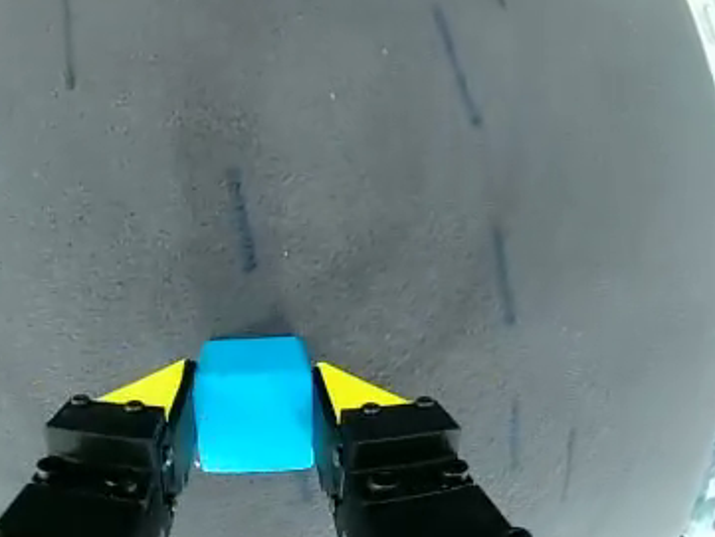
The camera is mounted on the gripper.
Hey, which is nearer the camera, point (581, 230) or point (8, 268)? Point (8, 268) is closer.
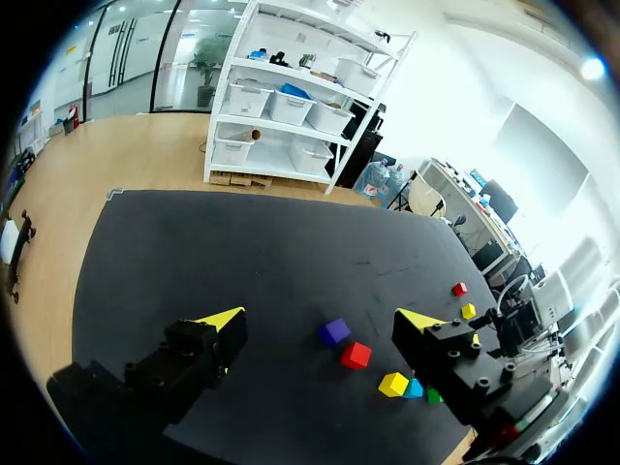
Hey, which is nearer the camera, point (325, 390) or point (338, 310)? Point (325, 390) is closer.
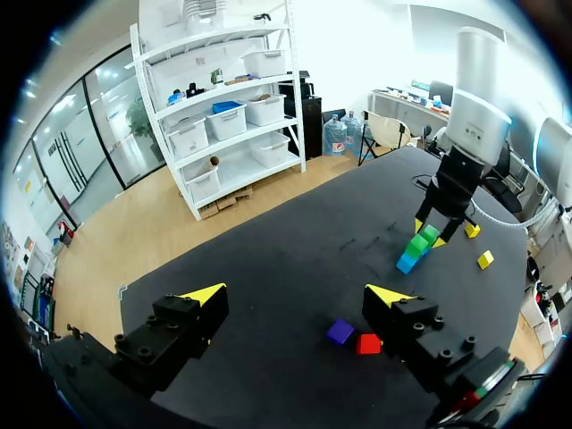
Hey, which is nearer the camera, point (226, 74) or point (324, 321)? Point (324, 321) is closer.
